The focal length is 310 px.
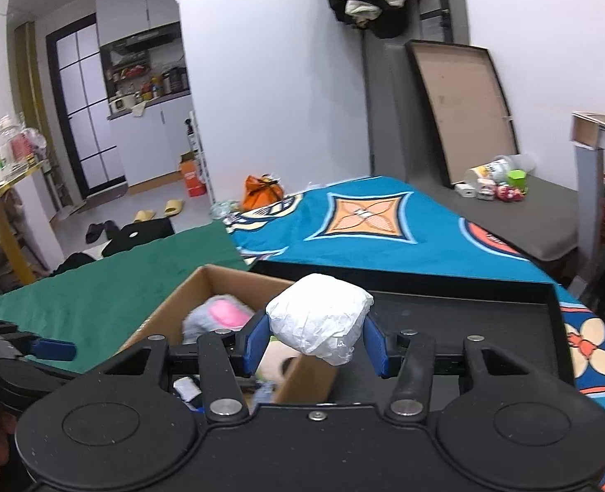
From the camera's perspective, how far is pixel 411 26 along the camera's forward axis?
98.4 cm

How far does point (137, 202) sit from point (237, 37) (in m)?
1.609

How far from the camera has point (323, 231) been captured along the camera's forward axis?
21.83 inches

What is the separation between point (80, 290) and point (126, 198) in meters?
2.260

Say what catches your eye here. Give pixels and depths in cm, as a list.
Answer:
- black tray [474, 314]: 31.7 cm
- teal patterned blanket [371, 223]: 54.2 cm
- cardboard box [172, 302]: 28.3 cm

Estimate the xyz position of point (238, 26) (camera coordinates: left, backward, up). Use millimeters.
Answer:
(318, -1171, 1037)

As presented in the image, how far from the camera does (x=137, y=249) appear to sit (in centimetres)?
61.0

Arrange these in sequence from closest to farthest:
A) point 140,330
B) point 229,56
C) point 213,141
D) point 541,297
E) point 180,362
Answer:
point 180,362, point 140,330, point 541,297, point 229,56, point 213,141

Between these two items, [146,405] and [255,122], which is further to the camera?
[255,122]

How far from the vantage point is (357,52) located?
1.386 m

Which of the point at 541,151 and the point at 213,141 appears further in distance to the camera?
the point at 213,141

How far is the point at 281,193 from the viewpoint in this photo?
4.751 feet

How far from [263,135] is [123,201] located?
1.648 metres

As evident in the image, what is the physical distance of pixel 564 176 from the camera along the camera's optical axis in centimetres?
62.6

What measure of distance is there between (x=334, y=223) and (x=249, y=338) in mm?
479

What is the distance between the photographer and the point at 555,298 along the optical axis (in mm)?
264

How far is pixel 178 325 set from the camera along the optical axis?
0.947 ft

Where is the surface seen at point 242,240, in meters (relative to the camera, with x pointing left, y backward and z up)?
(0.112, -0.573, 0.010)
